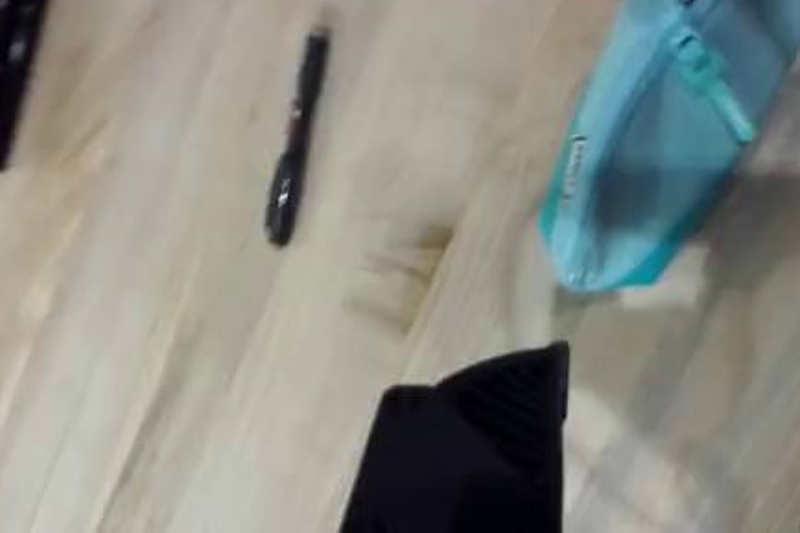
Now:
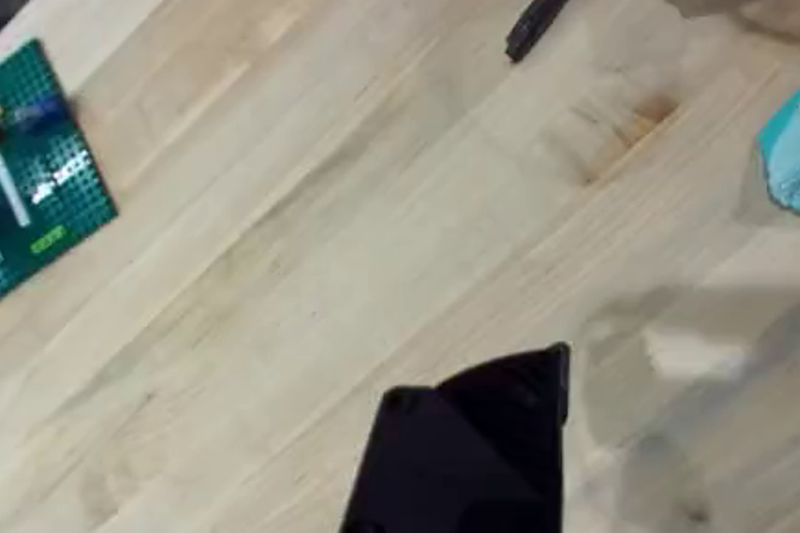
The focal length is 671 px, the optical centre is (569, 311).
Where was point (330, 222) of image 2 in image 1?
[183, 466]
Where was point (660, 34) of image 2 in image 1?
[408, 163]
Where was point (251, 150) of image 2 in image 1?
[74, 429]
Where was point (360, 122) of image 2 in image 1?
[165, 360]
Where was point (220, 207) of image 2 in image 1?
[70, 496]
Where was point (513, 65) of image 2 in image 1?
[283, 249]
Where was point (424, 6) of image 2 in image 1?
[173, 223]
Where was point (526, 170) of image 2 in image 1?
[343, 342]
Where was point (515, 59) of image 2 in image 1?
[282, 244]
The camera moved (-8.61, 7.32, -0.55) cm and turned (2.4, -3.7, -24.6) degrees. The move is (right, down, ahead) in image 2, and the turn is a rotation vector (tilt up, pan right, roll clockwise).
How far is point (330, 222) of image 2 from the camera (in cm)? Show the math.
Same point in image 1: (183, 466)
Lens distortion: small
Without the rotation = (183, 466) rotated by (-2.4, 3.7, 24.6) degrees = (202, 328)
Disparity in x = 202 − 330 = -128 px
Pixels from centre = 202 − 569 = -367 px
Depth = (focal length × move right − pixels from centre × move ahead) / disparity = (671 × (-8.61) − (-367) × (-0.55)) / (-128) = (-5777.31 − 201.85) / (-128) = -5979.16 / (-128) = 46.7 cm
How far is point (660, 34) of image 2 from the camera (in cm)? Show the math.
Same point in image 1: (408, 163)
Lens distortion: small
Without the rotation = (408, 163) rotated by (-2.4, 3.7, 24.6) degrees = (522, 149)
Disparity in x = 522 − 660 = -138 px
Pixels from centre = 522 − 569 = -47 px
Depth = (focal length × move right − pixels from centre × move ahead) / disparity = (671 × (-8.61) − (-47) × (-0.55)) / (-138) = (-5777.31 − 25.85) / (-138) = -5803.16 / (-138) = 42.1 cm
